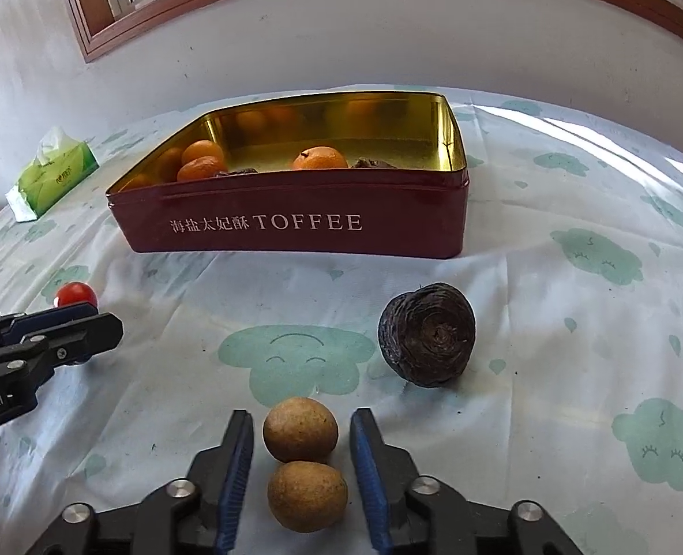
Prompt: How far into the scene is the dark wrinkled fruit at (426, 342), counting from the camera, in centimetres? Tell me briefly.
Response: 12.5 centimeters.

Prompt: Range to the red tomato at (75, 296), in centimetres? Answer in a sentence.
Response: The red tomato at (75, 296) sits about 17.1 centimeters away.

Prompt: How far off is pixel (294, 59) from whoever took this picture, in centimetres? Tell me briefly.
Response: Estimated at 61.0 centimeters.

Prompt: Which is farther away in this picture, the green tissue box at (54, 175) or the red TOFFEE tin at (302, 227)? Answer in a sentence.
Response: That's the green tissue box.

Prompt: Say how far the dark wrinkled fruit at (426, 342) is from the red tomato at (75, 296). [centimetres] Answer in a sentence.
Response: It's about 19.7 centimeters.

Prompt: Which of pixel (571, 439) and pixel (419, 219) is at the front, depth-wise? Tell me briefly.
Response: Should be pixel (571, 439).

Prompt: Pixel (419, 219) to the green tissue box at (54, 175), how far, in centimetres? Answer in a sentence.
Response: My estimate is 49.0 centimeters.

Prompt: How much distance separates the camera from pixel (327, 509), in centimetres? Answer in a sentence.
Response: Pixel (327, 509) sits about 8.9 centimeters away.

